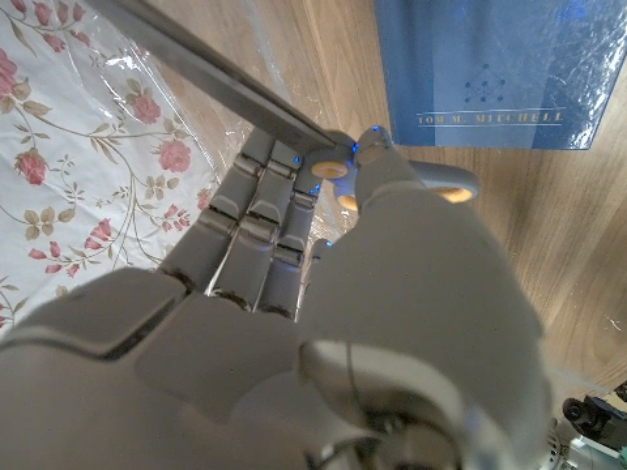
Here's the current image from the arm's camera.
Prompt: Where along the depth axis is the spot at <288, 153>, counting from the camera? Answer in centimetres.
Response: ~13.7 cm

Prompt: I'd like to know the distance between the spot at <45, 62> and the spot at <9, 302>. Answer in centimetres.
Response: ~33.0 cm

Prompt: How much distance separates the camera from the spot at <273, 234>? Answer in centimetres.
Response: ~12.4 cm

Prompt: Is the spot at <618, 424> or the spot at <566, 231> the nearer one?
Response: the spot at <618, 424>

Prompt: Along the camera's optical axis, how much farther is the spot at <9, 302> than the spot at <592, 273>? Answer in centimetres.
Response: ~6.7 cm

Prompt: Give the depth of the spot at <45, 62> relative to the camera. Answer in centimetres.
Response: ~40.2 cm

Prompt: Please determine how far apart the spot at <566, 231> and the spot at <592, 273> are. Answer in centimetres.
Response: ~6.8 cm

